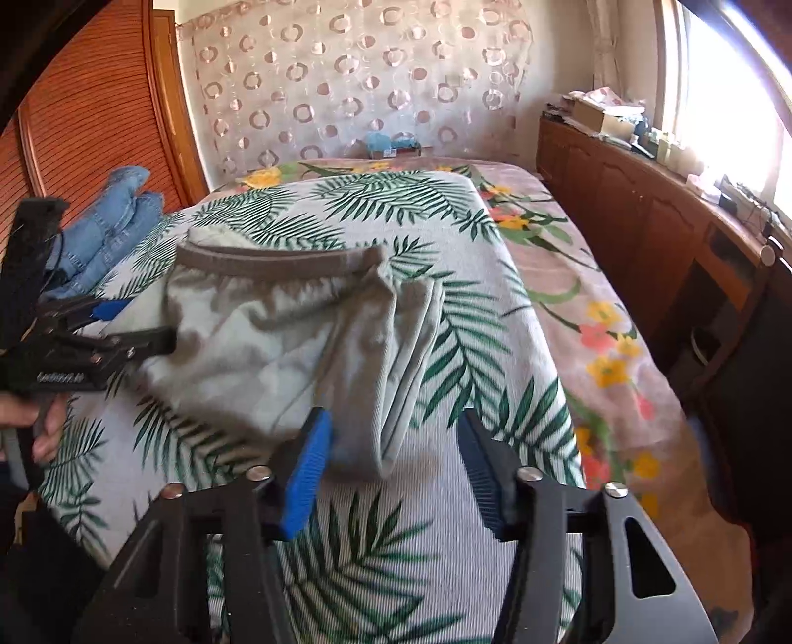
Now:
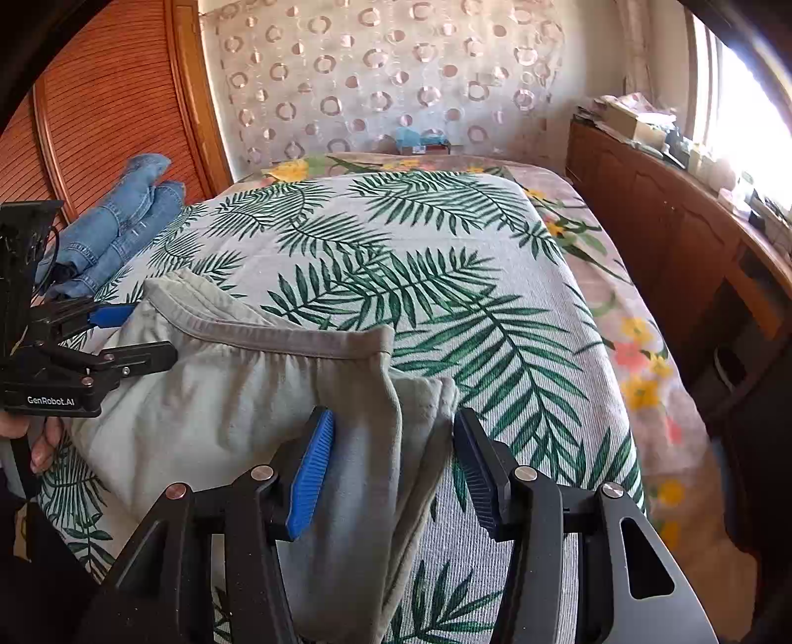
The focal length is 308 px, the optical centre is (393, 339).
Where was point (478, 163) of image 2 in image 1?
[447, 163]
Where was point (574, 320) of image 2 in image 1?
[503, 289]
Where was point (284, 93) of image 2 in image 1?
[258, 102]
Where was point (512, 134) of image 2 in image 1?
[481, 134]
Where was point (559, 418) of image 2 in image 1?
[483, 369]
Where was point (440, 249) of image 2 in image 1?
[386, 239]
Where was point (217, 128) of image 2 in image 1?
[192, 138]
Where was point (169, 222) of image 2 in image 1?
[149, 231]
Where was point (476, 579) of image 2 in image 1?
[404, 507]
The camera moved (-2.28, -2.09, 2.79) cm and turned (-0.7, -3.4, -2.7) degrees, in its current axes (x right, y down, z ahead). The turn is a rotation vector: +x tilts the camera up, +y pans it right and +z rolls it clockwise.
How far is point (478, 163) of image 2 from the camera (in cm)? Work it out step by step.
Same point in image 1: (447, 163)
Lens distortion: too large to triangulate
Estimated depth ≈ 113.3 cm
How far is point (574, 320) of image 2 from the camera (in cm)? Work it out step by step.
Same point in image 1: (503, 289)
Lens distortion: too large to triangulate
Estimated depth ≈ 16.8 cm
